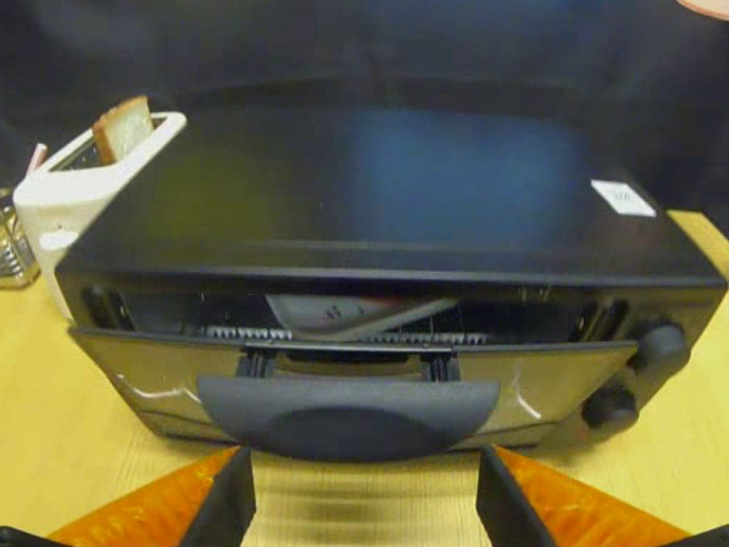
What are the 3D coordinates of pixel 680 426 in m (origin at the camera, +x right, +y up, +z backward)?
(0.256, -0.144, -0.291)

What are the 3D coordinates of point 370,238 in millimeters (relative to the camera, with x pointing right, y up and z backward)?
(2, 17, -198)

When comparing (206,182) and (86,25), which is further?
(86,25)

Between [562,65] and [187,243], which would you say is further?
[562,65]

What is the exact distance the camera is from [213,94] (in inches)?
24.26

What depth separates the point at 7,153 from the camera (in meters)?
0.63

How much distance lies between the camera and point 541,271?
181 millimetres

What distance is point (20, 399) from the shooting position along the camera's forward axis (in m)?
0.29

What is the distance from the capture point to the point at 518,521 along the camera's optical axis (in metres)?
0.10

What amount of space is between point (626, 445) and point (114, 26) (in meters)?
0.86

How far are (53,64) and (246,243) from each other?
693 millimetres

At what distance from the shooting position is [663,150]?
2.229ft

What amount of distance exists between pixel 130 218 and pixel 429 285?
0.15 meters

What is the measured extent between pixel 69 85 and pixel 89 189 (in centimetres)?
46.8

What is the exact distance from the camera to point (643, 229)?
0.697 feet

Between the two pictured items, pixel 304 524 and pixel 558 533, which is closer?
pixel 558 533

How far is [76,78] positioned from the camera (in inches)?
22.54
